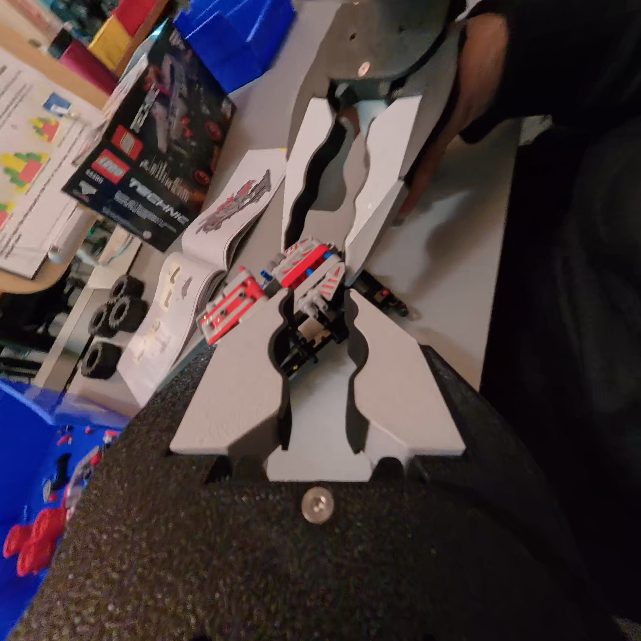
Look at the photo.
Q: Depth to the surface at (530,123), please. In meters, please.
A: About 0.230 meters
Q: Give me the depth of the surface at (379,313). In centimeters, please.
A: About 11.3 centimeters
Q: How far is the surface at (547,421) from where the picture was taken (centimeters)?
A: About 19.3 centimeters
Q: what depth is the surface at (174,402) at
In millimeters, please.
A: About 74 millimeters
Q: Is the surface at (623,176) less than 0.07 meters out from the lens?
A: No
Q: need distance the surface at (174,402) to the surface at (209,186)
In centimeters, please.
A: About 48.0 centimeters
